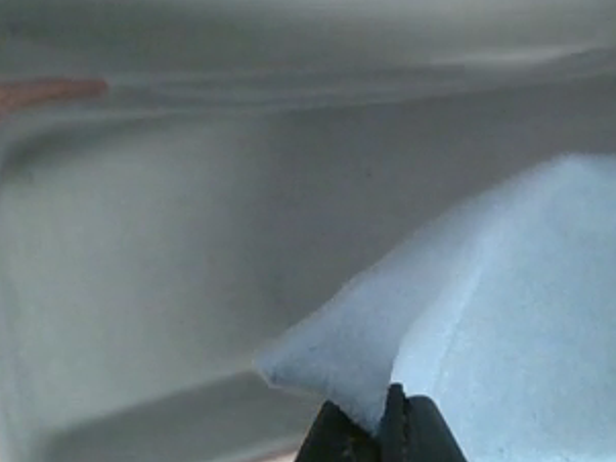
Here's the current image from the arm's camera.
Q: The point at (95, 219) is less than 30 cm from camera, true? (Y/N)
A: Y
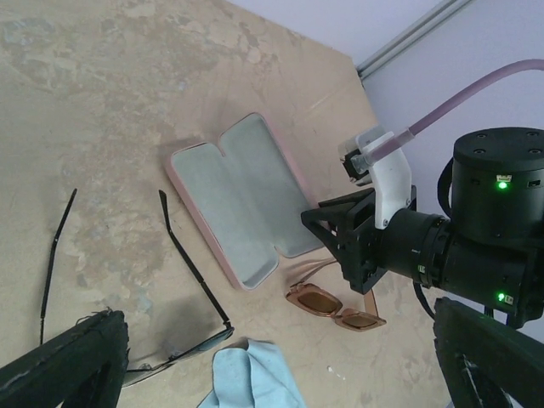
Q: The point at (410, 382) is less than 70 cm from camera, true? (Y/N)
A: Y
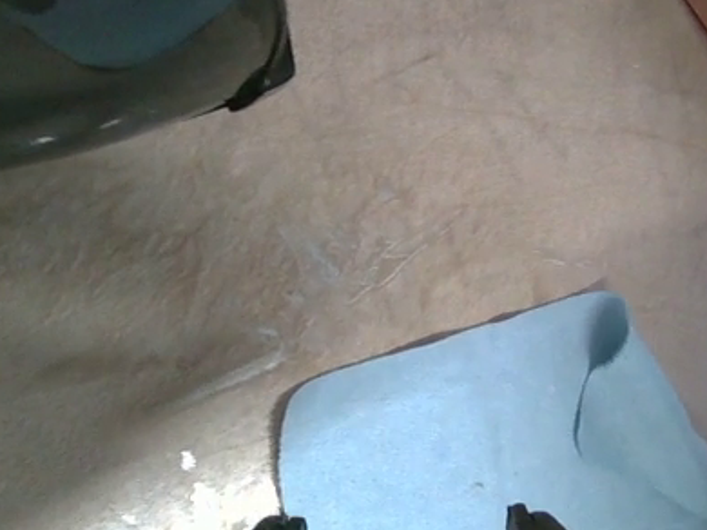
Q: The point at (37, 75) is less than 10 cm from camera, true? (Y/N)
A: Y
